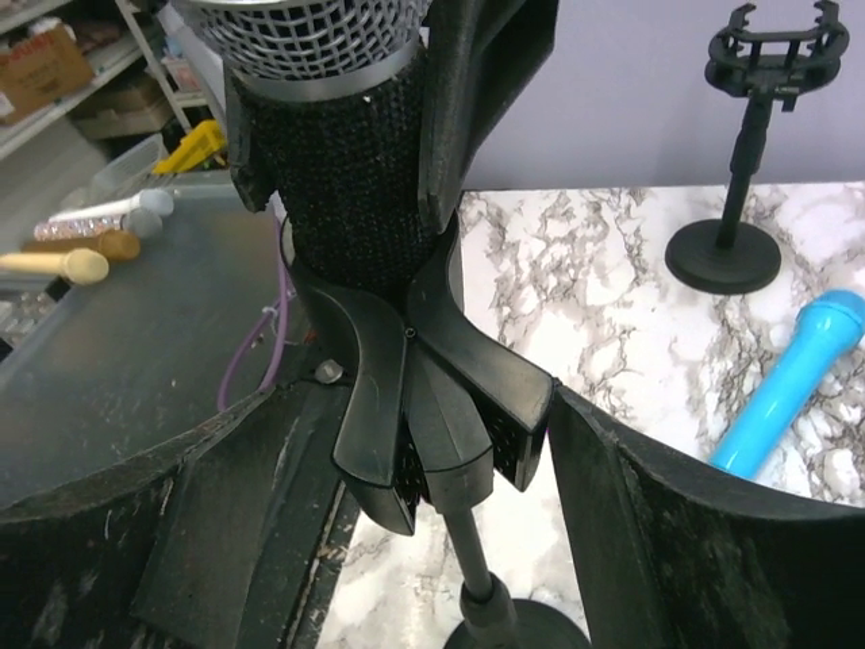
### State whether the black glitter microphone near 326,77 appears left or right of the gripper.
Left.

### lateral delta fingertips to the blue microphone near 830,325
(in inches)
Right: 13.1 in.

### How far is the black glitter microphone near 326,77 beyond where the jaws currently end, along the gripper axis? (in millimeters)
16 mm.

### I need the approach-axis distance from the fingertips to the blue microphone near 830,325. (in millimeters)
197 mm.

